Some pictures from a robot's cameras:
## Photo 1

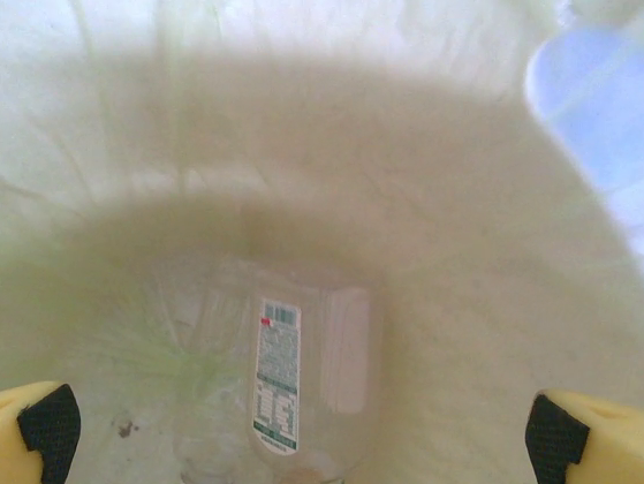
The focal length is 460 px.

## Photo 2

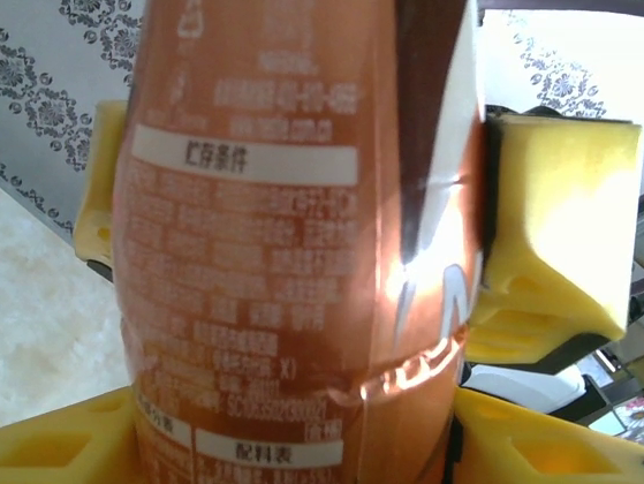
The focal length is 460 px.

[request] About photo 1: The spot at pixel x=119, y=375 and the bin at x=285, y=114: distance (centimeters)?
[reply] 23.0
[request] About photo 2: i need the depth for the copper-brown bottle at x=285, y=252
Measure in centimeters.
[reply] 4.9
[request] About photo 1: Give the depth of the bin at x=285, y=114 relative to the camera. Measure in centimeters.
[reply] 16.4
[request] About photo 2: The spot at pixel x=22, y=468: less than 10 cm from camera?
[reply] Yes
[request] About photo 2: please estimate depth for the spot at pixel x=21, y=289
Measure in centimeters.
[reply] 44.6
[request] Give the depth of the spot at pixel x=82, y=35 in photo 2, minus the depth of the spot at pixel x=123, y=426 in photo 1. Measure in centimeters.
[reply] 19.8
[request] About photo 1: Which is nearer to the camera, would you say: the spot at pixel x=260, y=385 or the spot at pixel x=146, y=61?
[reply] spot at pixel x=146, y=61
